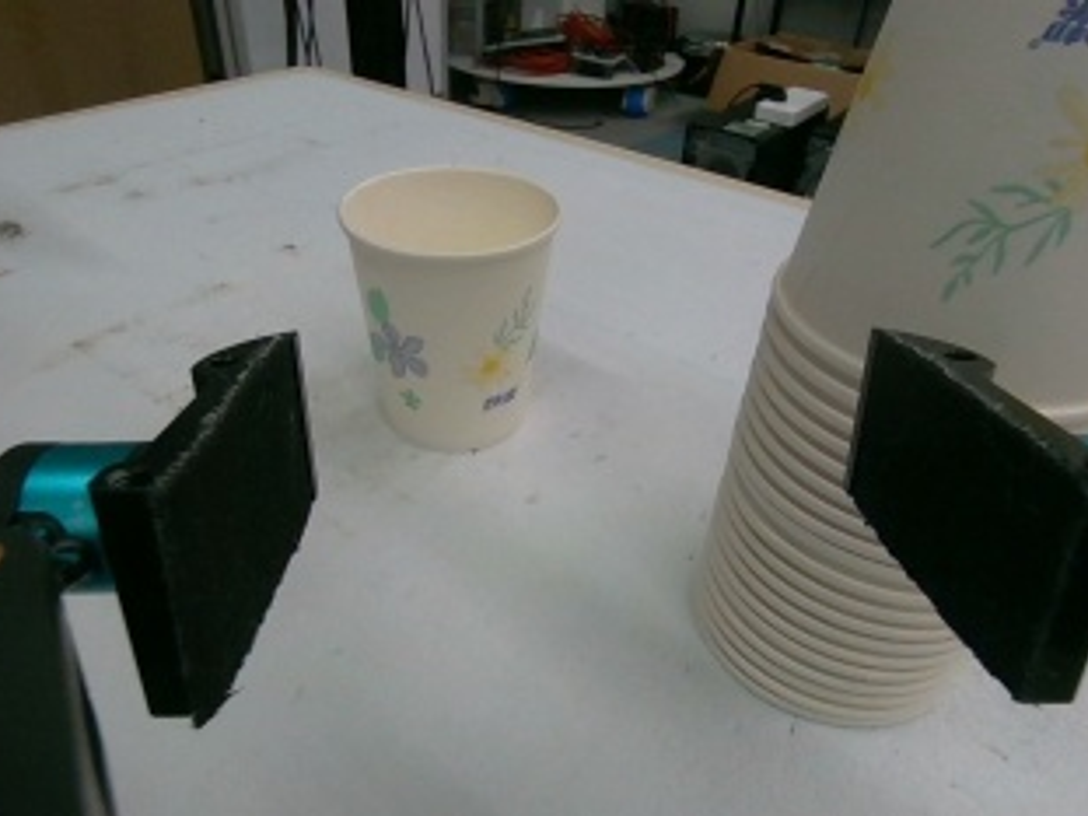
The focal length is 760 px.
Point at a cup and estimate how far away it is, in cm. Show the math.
Location: (453, 225)
Endpoints: (449, 169), (449, 450)
Span in pixels = 450 - 169 = 281 px
Physical span ≈ 9.8 cm
Depth = focal length * physical span / span in pixels = 760 * 9.8 / 281 = 26.5 cm
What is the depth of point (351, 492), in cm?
25.1
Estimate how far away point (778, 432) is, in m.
0.17
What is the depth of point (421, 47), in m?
1.54
